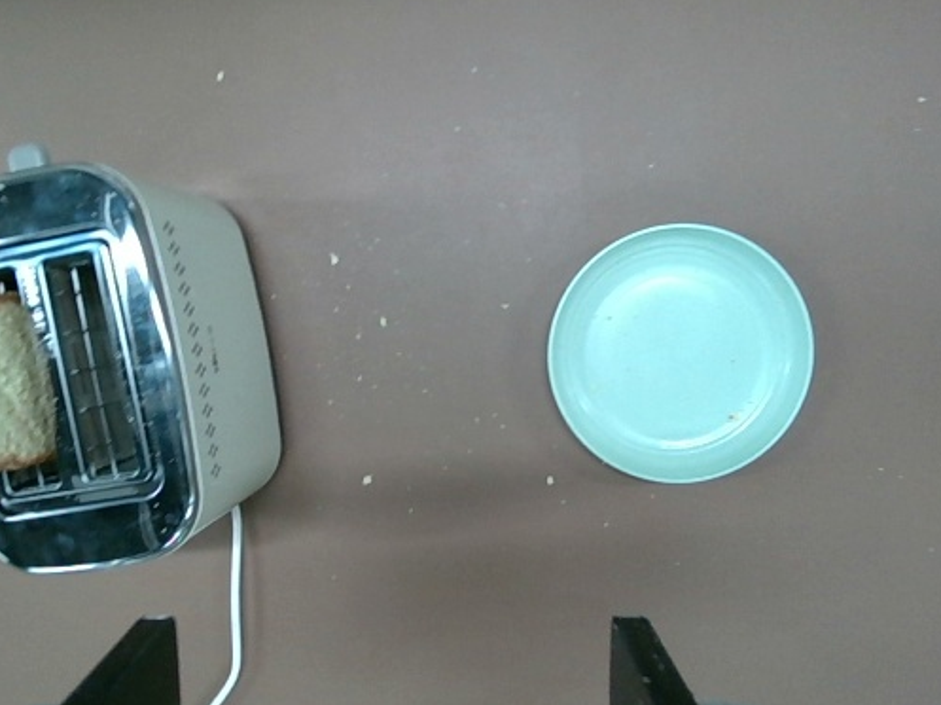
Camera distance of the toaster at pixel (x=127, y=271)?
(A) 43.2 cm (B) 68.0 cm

(A)

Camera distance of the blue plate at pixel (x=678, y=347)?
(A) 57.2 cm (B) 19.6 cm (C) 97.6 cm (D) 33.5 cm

(A)

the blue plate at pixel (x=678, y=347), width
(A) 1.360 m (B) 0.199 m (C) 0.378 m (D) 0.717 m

(B)

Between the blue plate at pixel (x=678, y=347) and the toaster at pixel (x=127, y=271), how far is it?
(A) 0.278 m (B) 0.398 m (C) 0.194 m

(B)

